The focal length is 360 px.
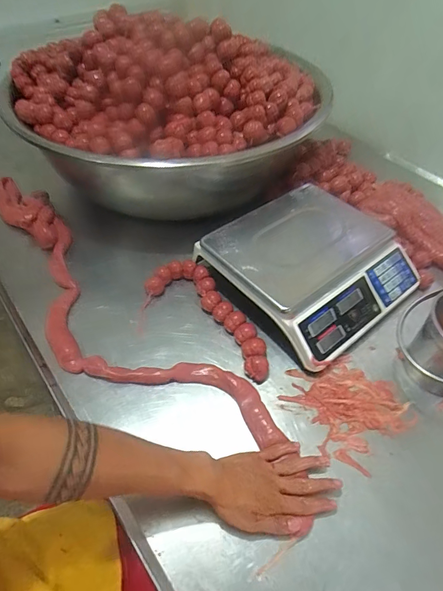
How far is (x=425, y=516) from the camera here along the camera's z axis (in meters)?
0.482

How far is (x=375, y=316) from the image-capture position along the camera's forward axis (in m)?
0.654

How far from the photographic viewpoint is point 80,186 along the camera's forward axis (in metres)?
0.792

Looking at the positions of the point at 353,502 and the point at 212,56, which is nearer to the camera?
the point at 353,502

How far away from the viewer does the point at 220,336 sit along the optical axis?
648 millimetres

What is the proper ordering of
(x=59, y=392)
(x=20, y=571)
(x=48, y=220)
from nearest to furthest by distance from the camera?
1. (x=20, y=571)
2. (x=59, y=392)
3. (x=48, y=220)

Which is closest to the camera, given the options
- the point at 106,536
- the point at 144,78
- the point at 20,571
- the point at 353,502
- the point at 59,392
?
the point at 20,571

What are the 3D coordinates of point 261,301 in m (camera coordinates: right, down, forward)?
(0.067, 0.012, 0.615)

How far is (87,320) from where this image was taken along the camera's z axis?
650 mm

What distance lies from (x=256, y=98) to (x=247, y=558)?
75.4 cm

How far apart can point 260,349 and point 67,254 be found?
1.554ft

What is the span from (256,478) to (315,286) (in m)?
0.316

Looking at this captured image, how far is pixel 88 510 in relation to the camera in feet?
1.484

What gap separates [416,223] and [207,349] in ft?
1.797

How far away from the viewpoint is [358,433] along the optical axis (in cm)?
54.4

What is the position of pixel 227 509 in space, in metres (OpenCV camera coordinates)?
(0.008, 0.261, 0.425)

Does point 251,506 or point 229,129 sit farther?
point 229,129

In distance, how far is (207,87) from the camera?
2.348 feet

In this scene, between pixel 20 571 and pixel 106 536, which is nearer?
pixel 20 571

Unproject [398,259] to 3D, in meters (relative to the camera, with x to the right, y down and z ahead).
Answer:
(0.344, -0.069, 0.710)

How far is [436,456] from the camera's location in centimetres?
53.1

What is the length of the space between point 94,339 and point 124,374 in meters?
0.096

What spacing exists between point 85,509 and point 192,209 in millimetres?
622
